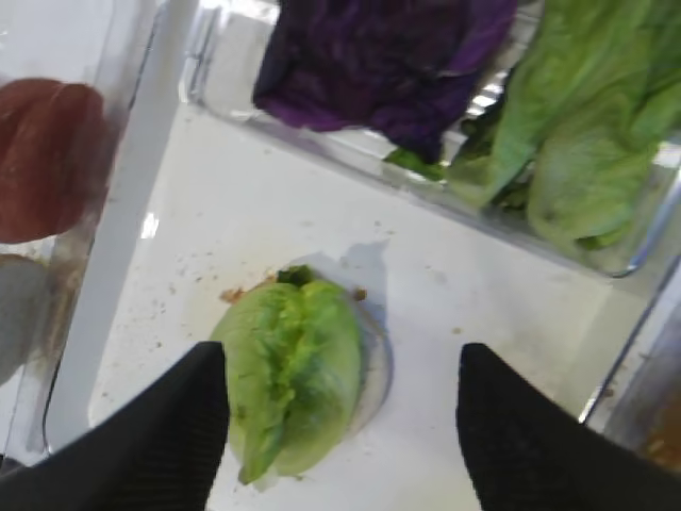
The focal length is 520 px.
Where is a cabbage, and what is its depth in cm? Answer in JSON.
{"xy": [289, 338], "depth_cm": 23.6}
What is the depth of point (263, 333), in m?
0.24
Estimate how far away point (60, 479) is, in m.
0.07
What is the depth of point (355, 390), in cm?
24.9
